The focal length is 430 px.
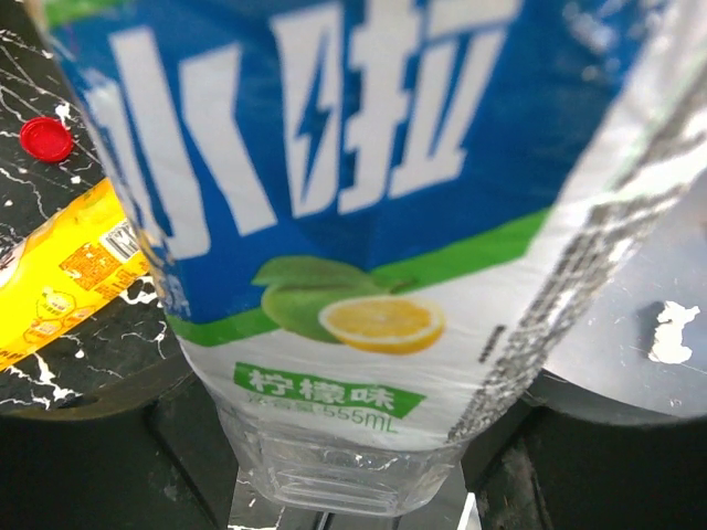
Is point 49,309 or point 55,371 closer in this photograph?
point 49,309

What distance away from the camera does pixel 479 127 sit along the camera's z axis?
0.044m

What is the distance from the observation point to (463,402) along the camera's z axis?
0.074 meters

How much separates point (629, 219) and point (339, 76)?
0.037 metres

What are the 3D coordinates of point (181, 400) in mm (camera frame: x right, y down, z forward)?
(-33, 25, 81)

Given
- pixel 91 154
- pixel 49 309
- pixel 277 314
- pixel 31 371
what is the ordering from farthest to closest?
pixel 91 154 > pixel 31 371 > pixel 49 309 > pixel 277 314

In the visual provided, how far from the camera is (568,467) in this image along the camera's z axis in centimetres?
6.2

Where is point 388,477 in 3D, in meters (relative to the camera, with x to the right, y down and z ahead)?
(0.008, 0.051, 0.105)

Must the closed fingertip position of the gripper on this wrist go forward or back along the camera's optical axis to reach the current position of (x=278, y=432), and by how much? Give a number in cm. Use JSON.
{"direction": "back", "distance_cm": 5.9}

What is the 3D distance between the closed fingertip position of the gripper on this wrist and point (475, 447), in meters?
0.059

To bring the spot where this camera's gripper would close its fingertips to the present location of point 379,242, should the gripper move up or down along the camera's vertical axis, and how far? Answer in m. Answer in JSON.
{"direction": "up", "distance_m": 0.023}

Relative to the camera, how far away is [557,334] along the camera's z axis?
6.3 centimetres

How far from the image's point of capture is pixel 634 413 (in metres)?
0.070

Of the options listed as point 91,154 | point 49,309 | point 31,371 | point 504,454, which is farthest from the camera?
point 91,154

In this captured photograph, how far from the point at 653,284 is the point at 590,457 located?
542 mm

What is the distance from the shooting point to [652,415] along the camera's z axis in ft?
0.229

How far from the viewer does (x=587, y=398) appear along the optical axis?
0.082 m

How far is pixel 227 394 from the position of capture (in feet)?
0.270

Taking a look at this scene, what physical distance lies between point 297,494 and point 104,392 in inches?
2.55

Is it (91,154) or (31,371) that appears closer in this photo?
(31,371)

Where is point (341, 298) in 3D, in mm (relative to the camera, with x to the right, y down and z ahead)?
(-2, 4, 59)

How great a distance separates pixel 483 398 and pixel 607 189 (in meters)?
0.041

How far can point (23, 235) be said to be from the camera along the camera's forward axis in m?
0.324

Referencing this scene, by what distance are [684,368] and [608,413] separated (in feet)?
1.818

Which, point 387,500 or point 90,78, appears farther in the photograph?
point 387,500

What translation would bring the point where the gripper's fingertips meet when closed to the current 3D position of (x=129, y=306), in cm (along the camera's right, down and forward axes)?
(-17.8, 1.0, 19.2)

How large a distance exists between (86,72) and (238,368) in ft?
0.159
